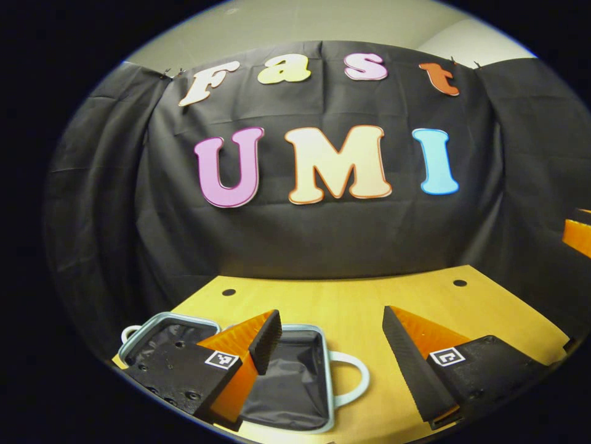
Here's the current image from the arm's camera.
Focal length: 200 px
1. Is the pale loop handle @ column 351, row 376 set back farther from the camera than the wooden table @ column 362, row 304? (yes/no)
no
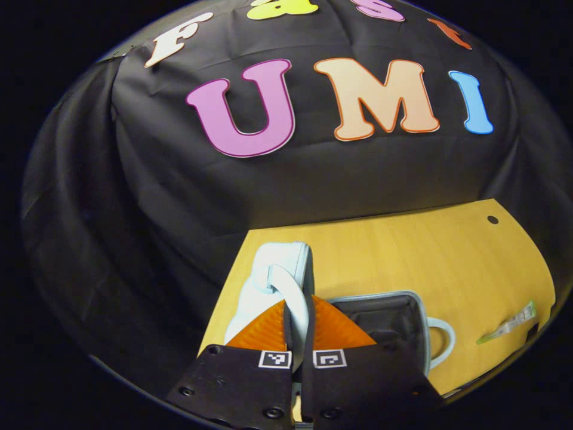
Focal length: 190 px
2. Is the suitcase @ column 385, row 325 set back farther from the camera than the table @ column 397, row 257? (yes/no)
no
